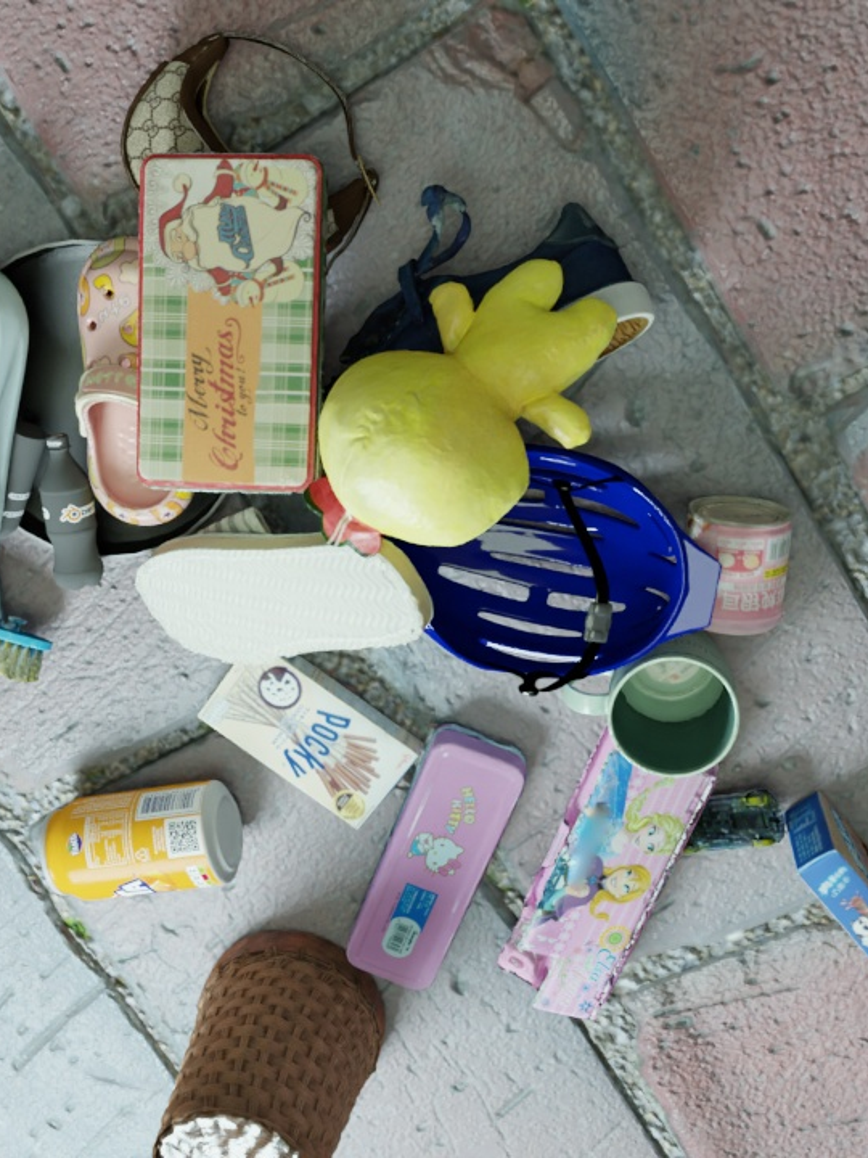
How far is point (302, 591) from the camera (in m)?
0.96
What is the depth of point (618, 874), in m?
1.01
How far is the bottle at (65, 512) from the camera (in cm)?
103.6
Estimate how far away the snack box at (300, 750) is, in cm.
109.5
